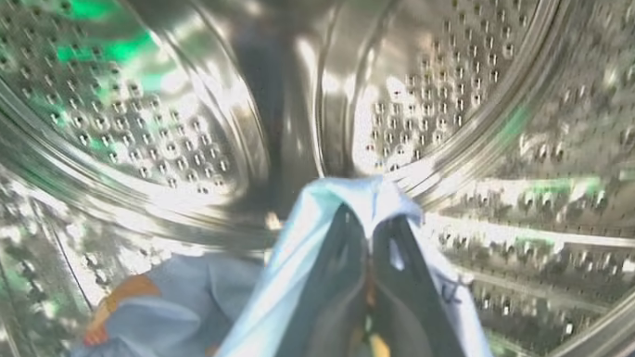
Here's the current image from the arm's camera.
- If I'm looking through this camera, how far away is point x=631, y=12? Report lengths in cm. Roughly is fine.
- It's roughly 28 centimetres from the lens.
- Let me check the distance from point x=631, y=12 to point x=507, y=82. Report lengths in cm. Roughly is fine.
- About 12 centimetres, straight-line.
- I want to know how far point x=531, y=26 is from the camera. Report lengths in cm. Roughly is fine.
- I'd say 35 centimetres.
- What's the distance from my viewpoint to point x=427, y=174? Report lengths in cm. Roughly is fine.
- Depth: 44 centimetres.
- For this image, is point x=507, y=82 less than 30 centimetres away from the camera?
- no
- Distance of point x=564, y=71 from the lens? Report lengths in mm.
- Somewhere near 349 millimetres.
